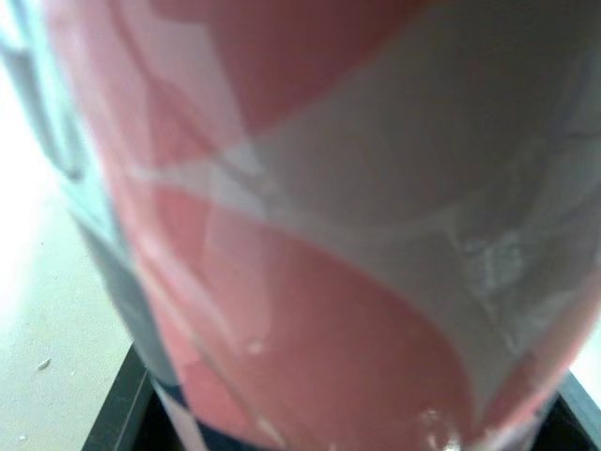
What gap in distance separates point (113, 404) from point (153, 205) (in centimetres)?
4.3

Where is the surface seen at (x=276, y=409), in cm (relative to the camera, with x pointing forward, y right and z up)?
(6.7, -0.4, -3.4)

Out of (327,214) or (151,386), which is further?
(327,214)

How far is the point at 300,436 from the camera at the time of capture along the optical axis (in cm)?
6.5

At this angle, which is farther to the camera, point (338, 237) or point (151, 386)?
point (338, 237)

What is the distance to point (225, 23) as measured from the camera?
0.088 m

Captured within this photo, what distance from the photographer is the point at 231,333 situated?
0.240 ft

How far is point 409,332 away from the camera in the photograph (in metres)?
0.077

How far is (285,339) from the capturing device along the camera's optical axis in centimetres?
7.3

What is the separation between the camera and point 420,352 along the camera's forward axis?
7.6 cm

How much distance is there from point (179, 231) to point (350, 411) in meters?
0.051

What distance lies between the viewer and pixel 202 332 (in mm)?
74

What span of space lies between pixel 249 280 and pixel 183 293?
14 mm

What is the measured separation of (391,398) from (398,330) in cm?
1.3

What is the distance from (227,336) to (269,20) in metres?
0.073

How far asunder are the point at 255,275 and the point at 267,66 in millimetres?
50

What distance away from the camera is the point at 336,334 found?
2.92 inches

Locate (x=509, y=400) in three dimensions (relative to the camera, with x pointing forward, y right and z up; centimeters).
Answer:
(7.4, 4.3, -3.6)

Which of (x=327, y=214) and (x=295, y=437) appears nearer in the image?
(x=295, y=437)

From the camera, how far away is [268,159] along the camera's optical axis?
0.091 metres

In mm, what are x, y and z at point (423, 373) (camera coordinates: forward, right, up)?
(74, 25, -30)
